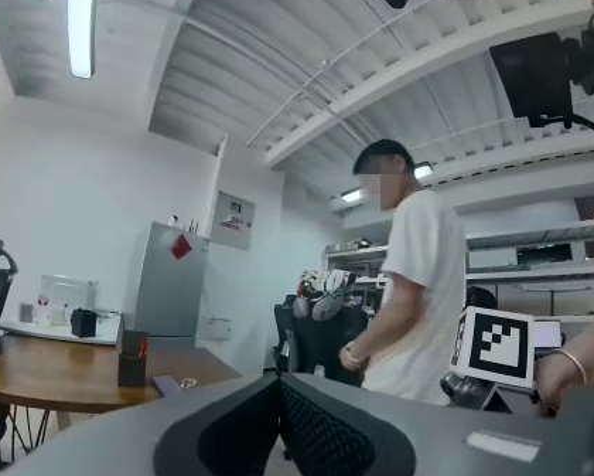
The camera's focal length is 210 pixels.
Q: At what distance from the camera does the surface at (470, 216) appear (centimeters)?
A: approx. 311.5 centimeters
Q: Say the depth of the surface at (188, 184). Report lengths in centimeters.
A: approx. 228.8 centimeters
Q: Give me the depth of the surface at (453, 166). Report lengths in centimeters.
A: approx. 267.6 centimeters
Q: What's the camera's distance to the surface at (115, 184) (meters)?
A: approx. 1.712 meters
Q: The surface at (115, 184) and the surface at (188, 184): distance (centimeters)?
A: approx. 79.6 centimeters
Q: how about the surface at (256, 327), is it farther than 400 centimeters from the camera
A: no
